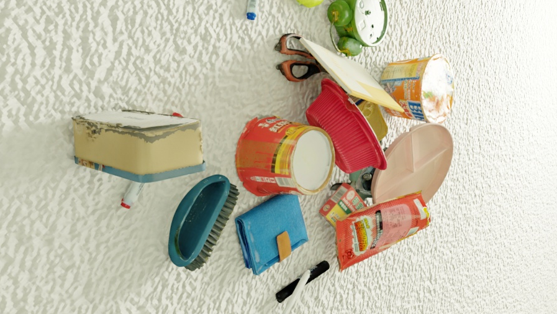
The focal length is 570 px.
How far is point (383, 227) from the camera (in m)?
1.081
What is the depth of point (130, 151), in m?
0.631
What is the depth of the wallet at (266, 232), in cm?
95.7
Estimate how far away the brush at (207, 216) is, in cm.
81.7
